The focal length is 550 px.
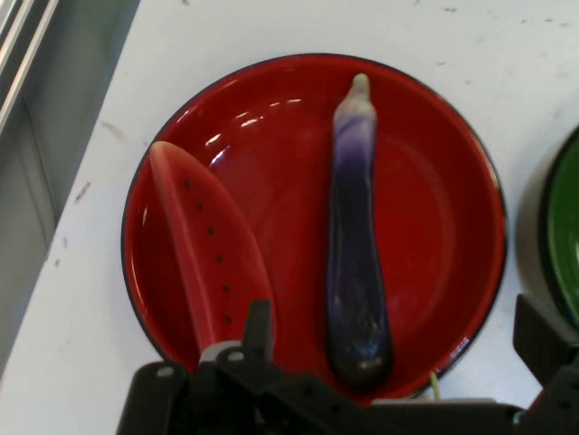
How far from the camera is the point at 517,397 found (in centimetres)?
32.8

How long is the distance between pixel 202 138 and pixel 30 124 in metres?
0.342

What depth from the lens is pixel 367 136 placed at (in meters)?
0.355

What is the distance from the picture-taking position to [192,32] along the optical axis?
447mm

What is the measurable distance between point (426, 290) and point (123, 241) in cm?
19.8

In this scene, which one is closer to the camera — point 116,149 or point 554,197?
point 554,197

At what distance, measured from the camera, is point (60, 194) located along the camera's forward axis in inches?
28.95

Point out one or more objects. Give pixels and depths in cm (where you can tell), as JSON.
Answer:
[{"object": "red plate", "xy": [433, 207], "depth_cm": 36.7}, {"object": "eggplant", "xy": [355, 263], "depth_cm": 32.8}, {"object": "watermelon slice", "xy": [205, 263], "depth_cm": 30.6}, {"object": "green plate", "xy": [566, 236]}]

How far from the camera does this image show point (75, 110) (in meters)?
0.714

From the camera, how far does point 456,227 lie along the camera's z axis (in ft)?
1.171

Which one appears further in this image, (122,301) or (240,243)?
(122,301)

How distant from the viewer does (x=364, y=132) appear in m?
0.356

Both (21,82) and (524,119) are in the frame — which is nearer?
(524,119)

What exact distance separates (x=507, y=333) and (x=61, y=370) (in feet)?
0.954

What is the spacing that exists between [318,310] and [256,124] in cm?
14.4

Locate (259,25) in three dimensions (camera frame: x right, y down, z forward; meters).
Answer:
(-0.025, -0.153, 0.440)

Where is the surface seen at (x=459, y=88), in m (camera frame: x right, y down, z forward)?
(0.122, -0.093, 0.399)

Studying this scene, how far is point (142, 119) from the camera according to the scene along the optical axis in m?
0.426
